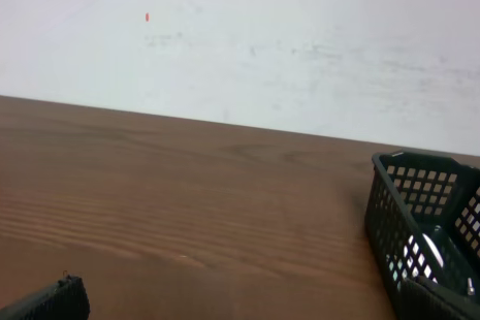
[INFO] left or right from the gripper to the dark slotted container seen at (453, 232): right
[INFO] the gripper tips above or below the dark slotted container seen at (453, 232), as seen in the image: below
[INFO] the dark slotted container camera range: 391 mm
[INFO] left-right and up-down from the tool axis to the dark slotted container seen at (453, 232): 252 mm right / 159 mm down
